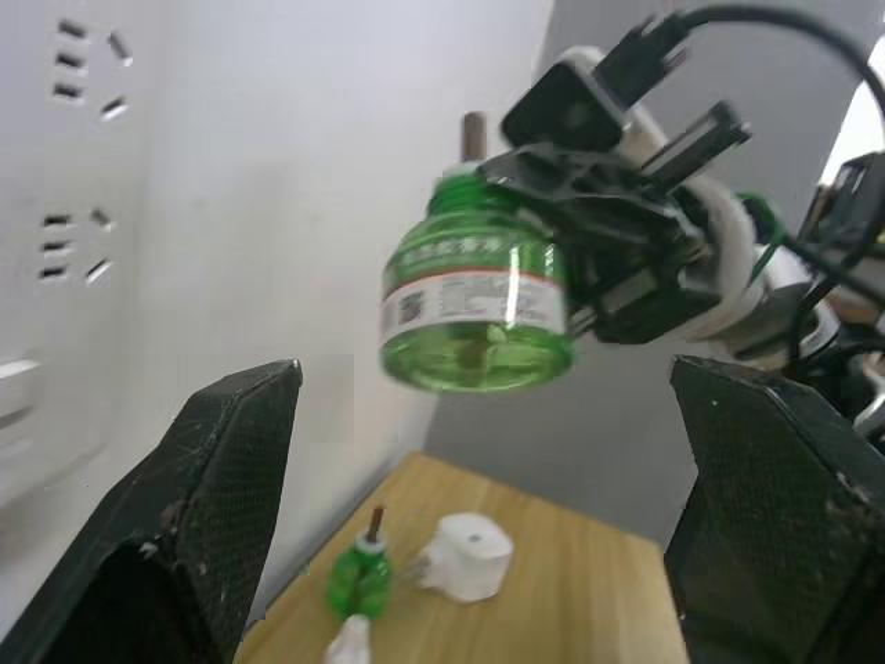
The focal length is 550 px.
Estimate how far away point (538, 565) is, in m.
0.429
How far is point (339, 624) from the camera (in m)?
0.316
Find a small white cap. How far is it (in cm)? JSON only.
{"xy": [351, 642], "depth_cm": 26.4}
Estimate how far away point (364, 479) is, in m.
0.483
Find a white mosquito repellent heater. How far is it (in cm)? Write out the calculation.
Position in the image: (462, 556)
Endpoints: (448, 598), (481, 514)
Apparent size = √((481 - 448)² + (598 - 514)²) = 90 px
True size ≈ 6.3 cm
Depth = focal length × true size / apparent size = 550 × 6.3 / 90 = 38.5 cm
